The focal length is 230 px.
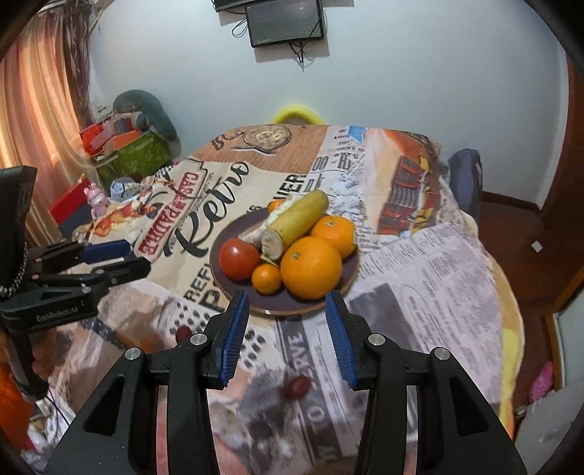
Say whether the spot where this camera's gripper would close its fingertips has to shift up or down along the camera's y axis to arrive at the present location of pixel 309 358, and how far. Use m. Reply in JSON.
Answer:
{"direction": "down", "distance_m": 0.079}

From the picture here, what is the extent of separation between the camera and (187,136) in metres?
1.41

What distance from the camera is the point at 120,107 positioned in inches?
43.60

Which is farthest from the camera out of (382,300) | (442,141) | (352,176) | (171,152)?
(171,152)

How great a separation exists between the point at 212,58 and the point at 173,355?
60.36 inches

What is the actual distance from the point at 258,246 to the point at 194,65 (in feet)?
4.76

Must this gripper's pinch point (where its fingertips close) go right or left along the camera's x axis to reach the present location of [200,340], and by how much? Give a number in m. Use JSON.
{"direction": "left", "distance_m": 0.033}

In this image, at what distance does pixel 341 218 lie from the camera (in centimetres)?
27.7

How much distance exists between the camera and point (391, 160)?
407mm

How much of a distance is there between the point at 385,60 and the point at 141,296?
139.3cm

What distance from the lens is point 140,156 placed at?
1229 mm

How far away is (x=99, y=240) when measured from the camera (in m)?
0.35

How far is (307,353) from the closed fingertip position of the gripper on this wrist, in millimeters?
109

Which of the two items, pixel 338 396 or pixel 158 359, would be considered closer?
pixel 158 359

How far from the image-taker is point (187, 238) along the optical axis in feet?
1.15

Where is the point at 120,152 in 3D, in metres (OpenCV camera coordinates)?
(-1.051, -0.574, 1.077)

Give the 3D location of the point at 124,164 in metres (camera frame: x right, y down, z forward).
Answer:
(-1.048, -0.507, 1.136)

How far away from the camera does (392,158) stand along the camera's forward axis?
413mm

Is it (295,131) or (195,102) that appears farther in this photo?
(195,102)

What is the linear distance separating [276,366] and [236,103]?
4.689 ft

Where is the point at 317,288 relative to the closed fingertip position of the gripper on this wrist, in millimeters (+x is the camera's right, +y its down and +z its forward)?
(30, 9, 89)

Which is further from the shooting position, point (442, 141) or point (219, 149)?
point (442, 141)

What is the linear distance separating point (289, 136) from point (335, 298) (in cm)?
55.7

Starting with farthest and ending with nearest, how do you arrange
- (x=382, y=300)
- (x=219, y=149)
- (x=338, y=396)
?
(x=219, y=149) > (x=382, y=300) > (x=338, y=396)

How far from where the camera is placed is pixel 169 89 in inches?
45.22

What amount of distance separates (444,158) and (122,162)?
2.08 metres

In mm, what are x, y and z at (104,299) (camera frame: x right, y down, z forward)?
(-270, 85, 250)
